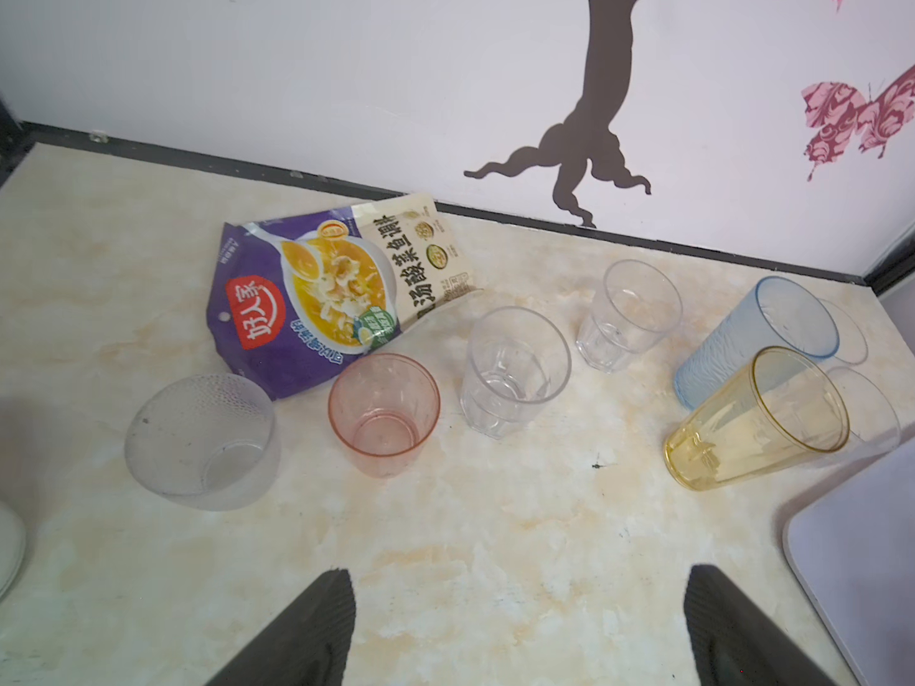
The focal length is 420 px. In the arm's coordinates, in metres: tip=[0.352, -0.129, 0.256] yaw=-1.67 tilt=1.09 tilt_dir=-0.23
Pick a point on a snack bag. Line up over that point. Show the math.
Snack bag: at (325, 281)
Going straight down, the gripper lands at: (423, 644)
Error right in the picture ≈ -0.126 m
Error up in the picture ≈ 0.269 m
Picture right, in the arm's axes = (cos(yaw), sin(yaw)) = (cos(-1.67), sin(-1.67)) = (-0.099, -0.995)
Picture up, in the arm's axes = (-sin(yaw), cos(yaw)) = (0.995, -0.099)
Move = error right × picture right + error up × picture up = -0.126 × (-0.099, -0.995) + 0.269 × (0.995, -0.099) = (0.280, 0.099) m
New position = tip + move = (0.352, -0.129) + (0.280, 0.099) = (0.632, -0.030) m
Length of the move = √(0.280² + 0.099²) = 0.297 m
Already lined up (within 0.02 m)? 0.297 ≥ 0.02, so no
